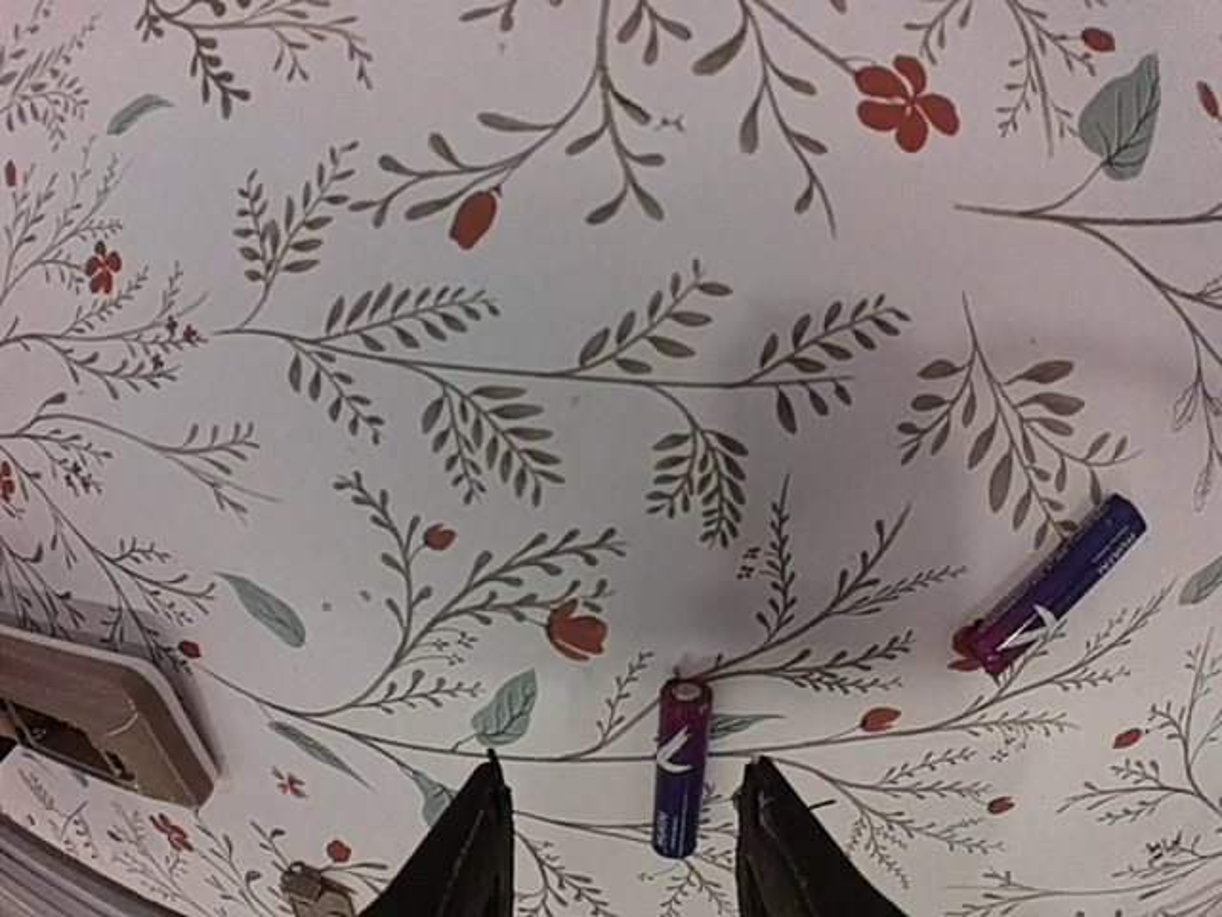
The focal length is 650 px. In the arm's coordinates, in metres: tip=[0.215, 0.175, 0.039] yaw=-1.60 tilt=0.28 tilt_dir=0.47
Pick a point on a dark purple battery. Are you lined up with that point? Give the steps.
Dark purple battery: pixel (684, 711)
Going straight down, the gripper lands at: (642, 686)
Error right in the image ≈ 0.008 m
Error up in the image ≈ 0.000 m
Image right, in the arm's axes = (cos(yaw), sin(yaw)) = (cos(-1.60), sin(-1.60)) = (-0.029, -1.000)
Image up, in the arm's axes = (-sin(yaw), cos(yaw)) = (1.000, -0.029)
Move = error right * image right + error up * image up = 0.008 * (-0.029, -1.000) + 0.000 * (1.000, -0.029) = (0.000, -0.008) m
Target = tip + move = (0.215, 0.175) + (0.000, -0.008) = (0.215, 0.167) m
Length of the move = sqrt(0.000^2 + (-0.008)^2) = 0.008 m
Lined up (within 0.02 m)? 0.008 < 0.02, so yes
